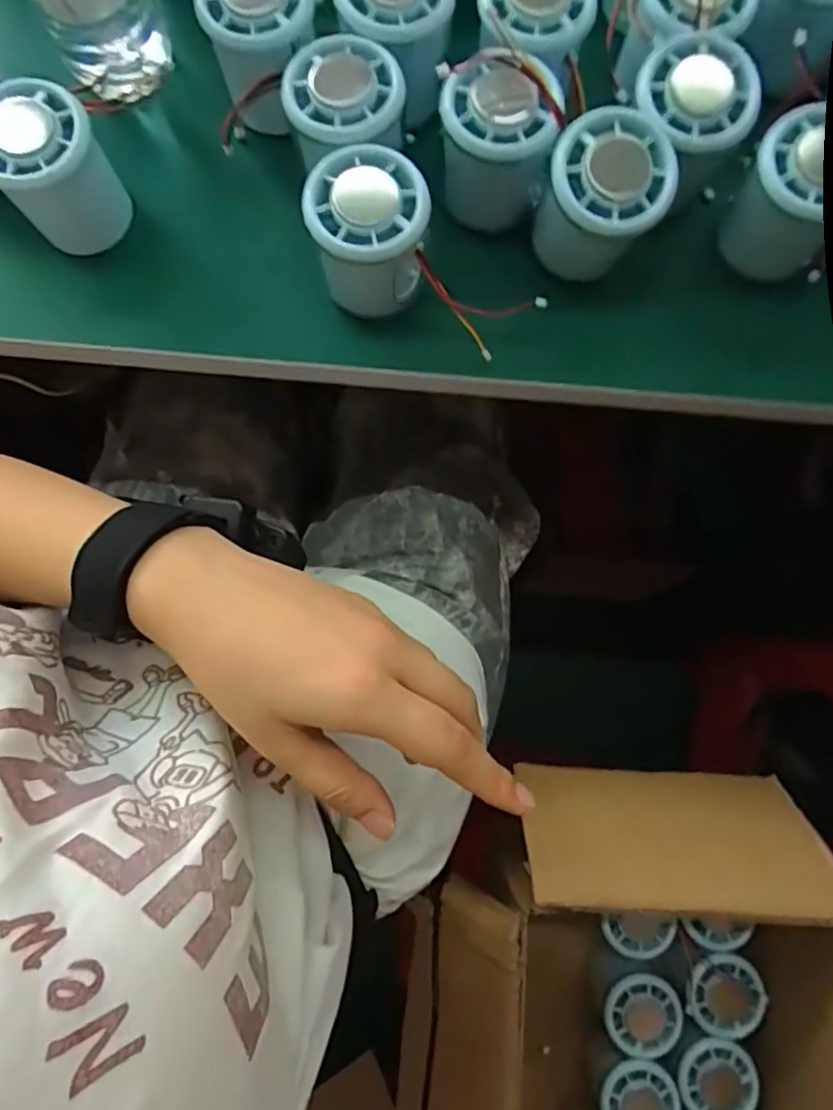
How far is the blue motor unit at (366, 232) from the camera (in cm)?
29.5
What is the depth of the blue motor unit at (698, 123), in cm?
30.3
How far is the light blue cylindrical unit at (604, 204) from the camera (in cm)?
29.7
